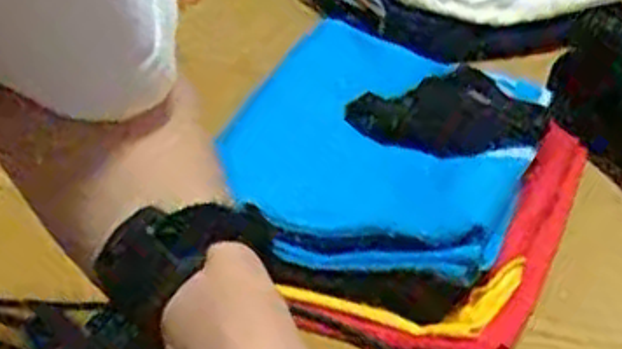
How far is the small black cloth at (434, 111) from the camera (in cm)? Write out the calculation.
Opposite edges: (358, 132), (547, 106)
Real span ≈ 13.3 cm
Span in pixels = √((547 − 358)² + (132 − 106)²) = 191 px
Focal length ≈ 1060 px
Depth = focal length × real span ÷ span in pixels = 1060 × 13.3 ÷ 191 = 73.8 cm
